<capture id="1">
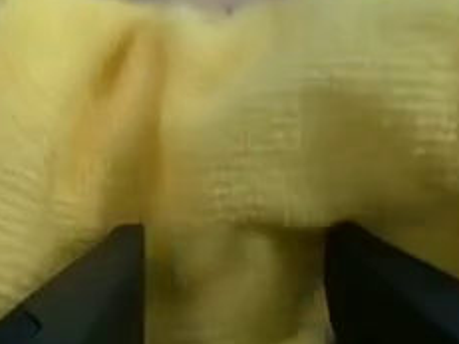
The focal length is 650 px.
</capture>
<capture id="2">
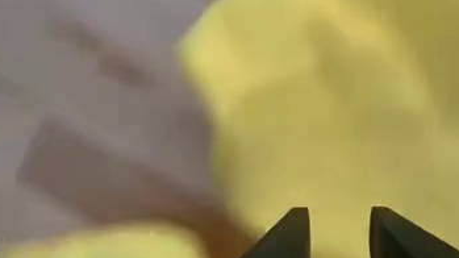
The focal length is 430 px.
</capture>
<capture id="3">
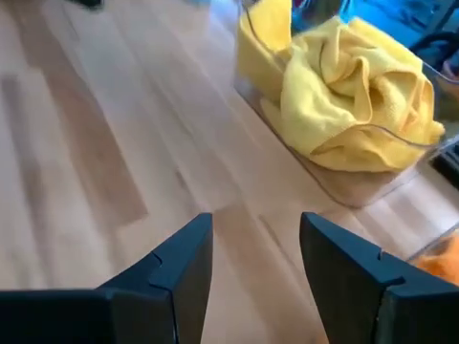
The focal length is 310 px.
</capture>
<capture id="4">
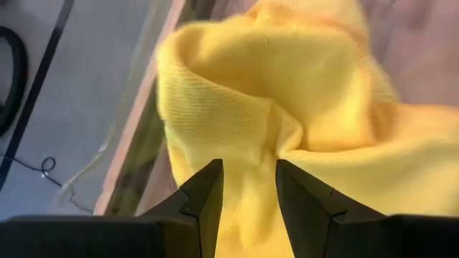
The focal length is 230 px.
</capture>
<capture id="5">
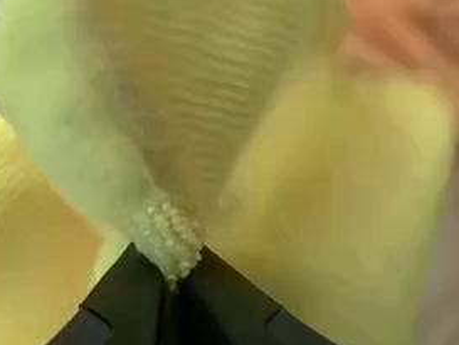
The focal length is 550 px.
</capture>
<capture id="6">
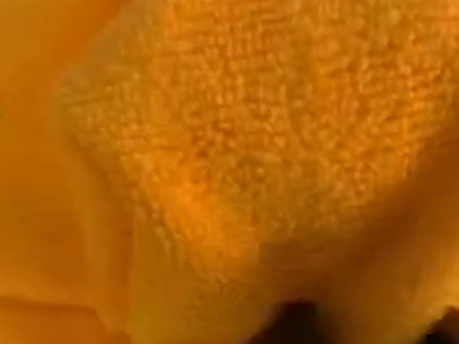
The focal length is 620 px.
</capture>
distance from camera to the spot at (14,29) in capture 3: 40.5cm
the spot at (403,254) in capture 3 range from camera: 28.5cm
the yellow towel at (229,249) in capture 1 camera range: 10.8cm
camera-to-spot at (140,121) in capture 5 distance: 9.6cm
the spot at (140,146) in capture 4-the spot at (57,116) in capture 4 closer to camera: the spot at (140,146) in capture 4
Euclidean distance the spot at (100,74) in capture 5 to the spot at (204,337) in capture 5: 4.7cm
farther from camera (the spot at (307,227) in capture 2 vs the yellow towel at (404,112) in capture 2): the yellow towel at (404,112) in capture 2
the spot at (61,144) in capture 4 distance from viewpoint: 127.0cm
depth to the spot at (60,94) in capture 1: 10.9cm
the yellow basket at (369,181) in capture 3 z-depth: 33.3cm
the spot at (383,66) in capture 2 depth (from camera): 15.4cm
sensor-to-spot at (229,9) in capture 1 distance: 20.2cm
